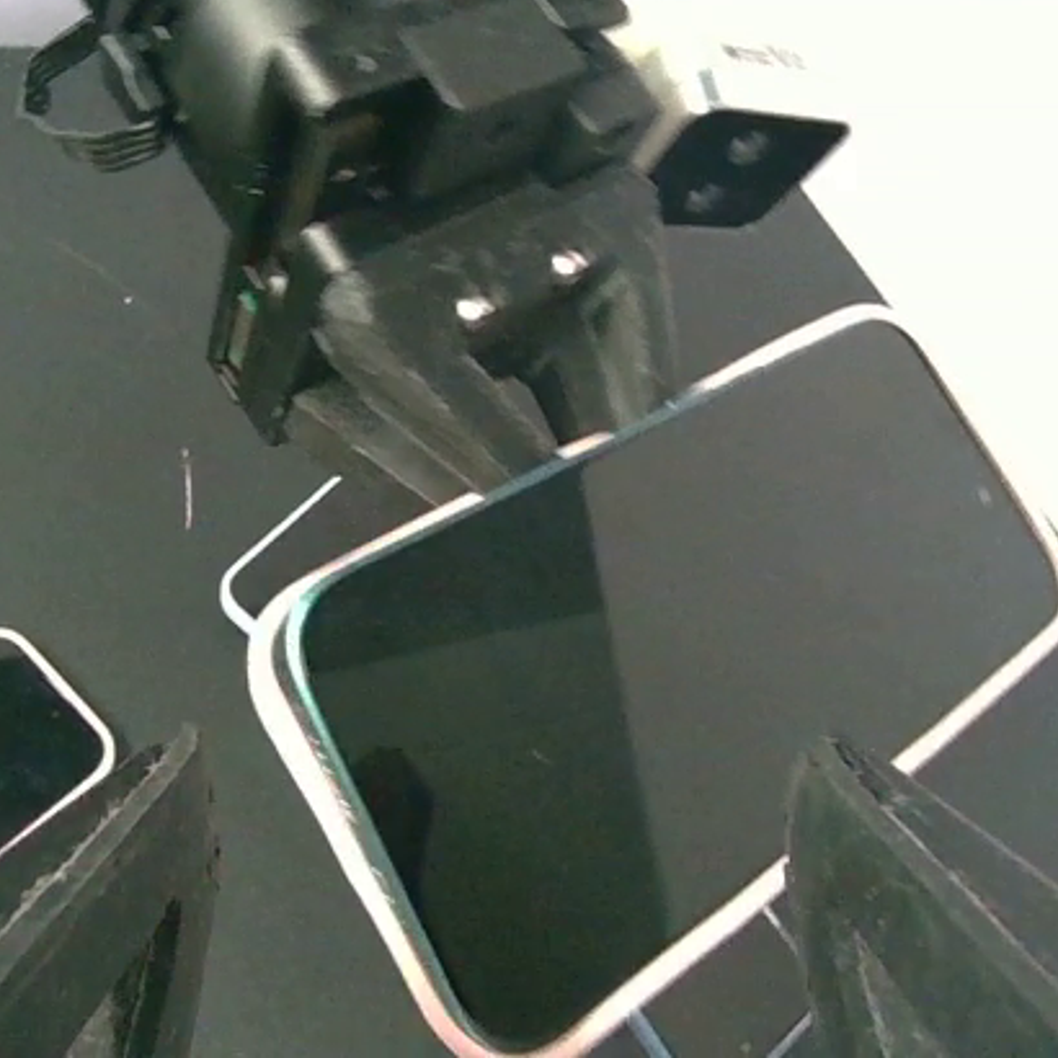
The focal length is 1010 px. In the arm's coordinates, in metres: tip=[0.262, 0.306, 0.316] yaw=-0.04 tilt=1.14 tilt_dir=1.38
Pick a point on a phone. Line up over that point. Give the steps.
Phone: pixel (540, 708)
Spot straight below the gripper: (391, 907)
Error right in the picture ≈ 0.019 m
Error up in the picture ≈ 0.027 m
Picture right, in the arm's axes = (cos(yaw), sin(yaw)) = (cos(-0.04), sin(-0.04)) = (0.999, -0.040)
Picture up, in the arm's axes = (-sin(yaw), cos(yaw)) = (0.040, 0.999)
Move = error right × picture right + error up × picture up = 0.019 × (0.999, -0.040) + 0.027 × (0.040, 0.999) = (0.020, 0.026) m
New position = tip + move = (0.262, 0.306) + (0.020, 0.026) = (0.282, 0.332) m
Distance to move = √(0.020² + 0.026²) = 0.033 m
Lined up already (within 0.02 m)? 0.033 ≥ 0.02, so no
